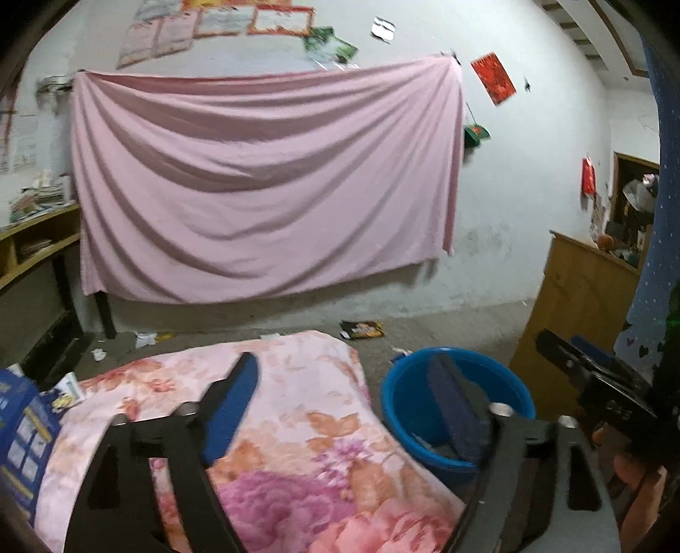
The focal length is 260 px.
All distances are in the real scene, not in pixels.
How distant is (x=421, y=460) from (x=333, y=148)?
105.3cm

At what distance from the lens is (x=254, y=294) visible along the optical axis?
3.442ft

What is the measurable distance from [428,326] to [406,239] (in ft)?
1.745

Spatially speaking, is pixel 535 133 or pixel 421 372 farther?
pixel 535 133

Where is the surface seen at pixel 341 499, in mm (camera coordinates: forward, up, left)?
(171, -184, 0)

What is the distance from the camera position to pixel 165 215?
82.5cm

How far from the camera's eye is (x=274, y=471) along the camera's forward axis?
192 mm

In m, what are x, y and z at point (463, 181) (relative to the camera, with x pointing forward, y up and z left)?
(1.231, 0.578, -0.669)

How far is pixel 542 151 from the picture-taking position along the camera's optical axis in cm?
129.7

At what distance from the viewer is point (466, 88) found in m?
1.003

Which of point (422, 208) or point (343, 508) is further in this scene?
point (422, 208)

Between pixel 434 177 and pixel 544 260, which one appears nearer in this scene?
pixel 434 177

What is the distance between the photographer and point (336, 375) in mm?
333

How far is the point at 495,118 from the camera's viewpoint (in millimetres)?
1117

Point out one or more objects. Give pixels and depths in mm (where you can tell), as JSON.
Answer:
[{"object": "blue printed packet", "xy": [21, 430]}, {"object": "quilt", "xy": [306, 426], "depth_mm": 253}]

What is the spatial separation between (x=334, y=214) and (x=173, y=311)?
882mm

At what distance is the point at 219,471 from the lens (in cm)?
17.8

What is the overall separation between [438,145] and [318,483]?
1.299 m
